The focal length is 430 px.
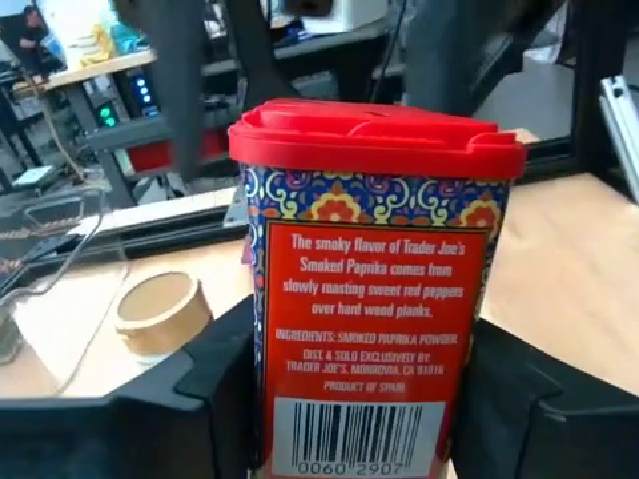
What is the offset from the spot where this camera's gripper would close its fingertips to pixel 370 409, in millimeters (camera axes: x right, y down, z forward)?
(3, 10, -34)

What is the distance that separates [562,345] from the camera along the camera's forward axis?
1.029ft

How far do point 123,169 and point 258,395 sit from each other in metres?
2.530

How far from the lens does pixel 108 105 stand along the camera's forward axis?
223.6 centimetres

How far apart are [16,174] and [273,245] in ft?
16.977

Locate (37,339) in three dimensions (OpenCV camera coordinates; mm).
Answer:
(-302, 108, 446)

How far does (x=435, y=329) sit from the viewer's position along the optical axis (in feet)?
0.236

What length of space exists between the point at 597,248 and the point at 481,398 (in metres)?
0.394

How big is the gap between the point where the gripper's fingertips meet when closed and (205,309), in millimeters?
186

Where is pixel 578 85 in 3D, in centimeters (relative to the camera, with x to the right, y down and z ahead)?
(28.2, -16.8, 48.0)

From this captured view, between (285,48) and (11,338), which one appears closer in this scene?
(11,338)

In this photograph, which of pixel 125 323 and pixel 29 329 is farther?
pixel 29 329

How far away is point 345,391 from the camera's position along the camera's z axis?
74 mm

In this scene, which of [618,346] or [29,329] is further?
[29,329]

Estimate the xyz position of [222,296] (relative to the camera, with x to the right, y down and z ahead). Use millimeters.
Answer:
(-102, 60, 451)

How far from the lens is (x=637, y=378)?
28.0 cm

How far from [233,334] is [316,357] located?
1.7cm

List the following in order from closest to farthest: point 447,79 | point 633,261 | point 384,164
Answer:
point 384,164 → point 447,79 → point 633,261

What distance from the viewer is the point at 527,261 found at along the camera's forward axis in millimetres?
401

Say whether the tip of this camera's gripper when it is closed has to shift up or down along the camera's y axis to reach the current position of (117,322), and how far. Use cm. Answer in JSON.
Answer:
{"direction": "down", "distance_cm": 3.0}

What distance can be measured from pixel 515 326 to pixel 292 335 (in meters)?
0.314

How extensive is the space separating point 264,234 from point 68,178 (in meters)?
4.711

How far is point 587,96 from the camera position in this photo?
18.80 inches

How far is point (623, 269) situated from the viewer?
36.8cm

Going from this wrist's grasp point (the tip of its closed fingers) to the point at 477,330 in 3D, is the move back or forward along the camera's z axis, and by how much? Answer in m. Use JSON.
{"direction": "back", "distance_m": 0.027}

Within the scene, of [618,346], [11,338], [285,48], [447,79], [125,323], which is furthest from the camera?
[285,48]

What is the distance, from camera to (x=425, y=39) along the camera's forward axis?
12.8 cm
